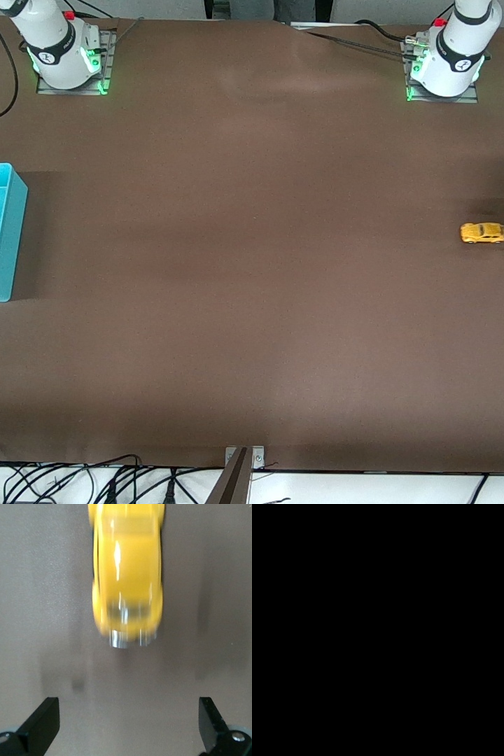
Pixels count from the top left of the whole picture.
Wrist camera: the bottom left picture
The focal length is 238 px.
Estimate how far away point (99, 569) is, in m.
0.130
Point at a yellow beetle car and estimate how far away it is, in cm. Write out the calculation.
Pixel: (128, 554)
Edge pixels: (93, 555), (161, 555)
Apparent size = 161 - 93 = 68 px
True size ≈ 3.9 cm
Distance from the camera = focal length * true size / apparent size = 238 * 3.9 / 68 = 13.6 cm
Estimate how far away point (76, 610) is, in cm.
16.9
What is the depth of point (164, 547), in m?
0.169
